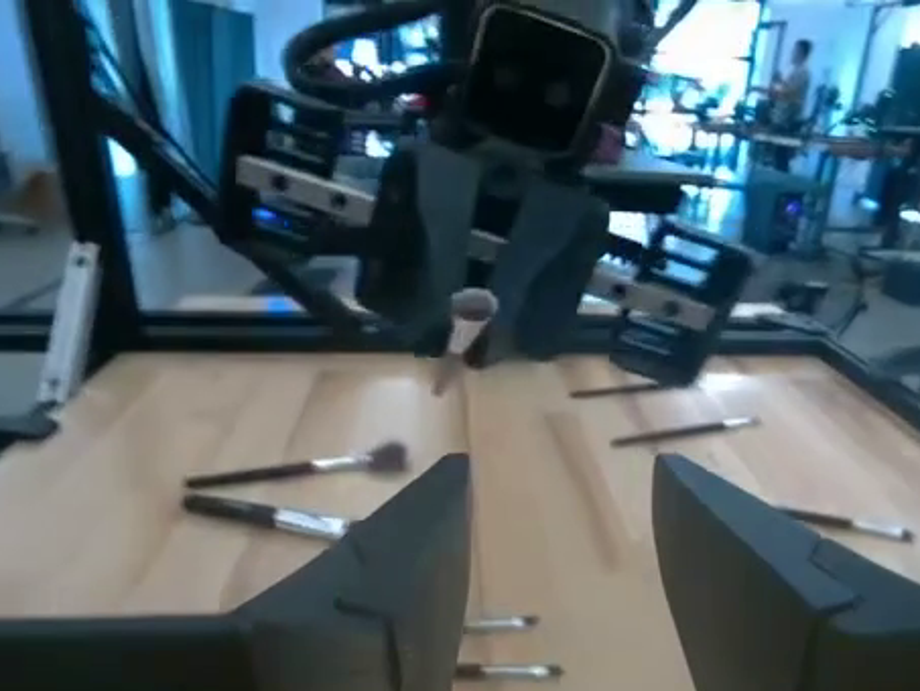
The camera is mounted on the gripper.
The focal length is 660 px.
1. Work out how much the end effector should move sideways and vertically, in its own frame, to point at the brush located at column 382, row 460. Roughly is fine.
10 cm to the left / 17 cm down
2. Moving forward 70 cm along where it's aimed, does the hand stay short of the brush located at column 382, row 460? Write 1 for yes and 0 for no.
0
